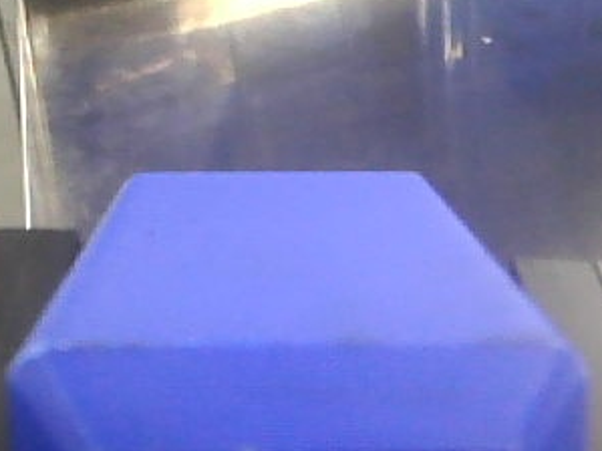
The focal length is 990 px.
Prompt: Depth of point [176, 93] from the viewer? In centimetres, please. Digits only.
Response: 50.8

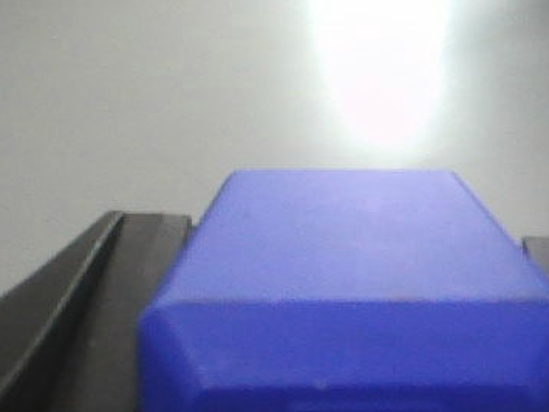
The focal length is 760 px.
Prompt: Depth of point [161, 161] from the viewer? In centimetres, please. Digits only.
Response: 172.4

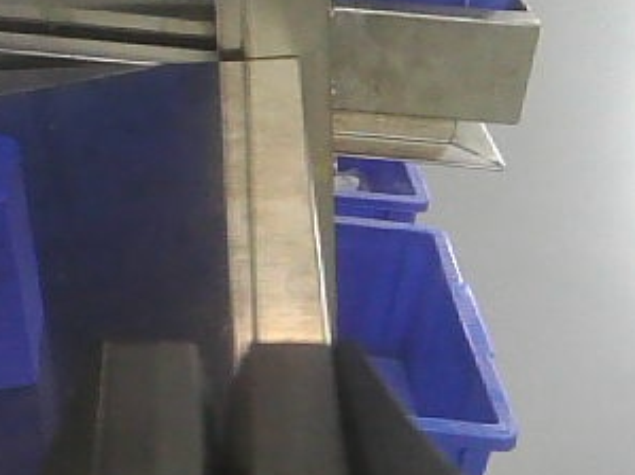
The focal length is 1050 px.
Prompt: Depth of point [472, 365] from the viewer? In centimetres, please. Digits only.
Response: 107.3

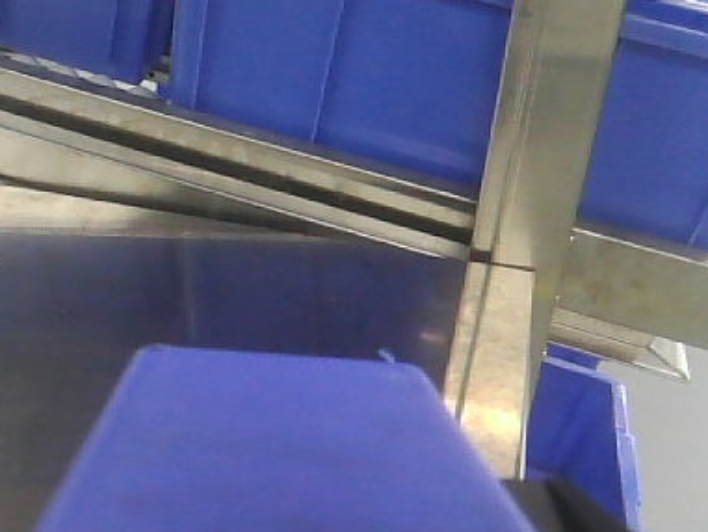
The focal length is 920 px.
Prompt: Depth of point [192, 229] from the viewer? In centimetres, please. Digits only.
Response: 66.4

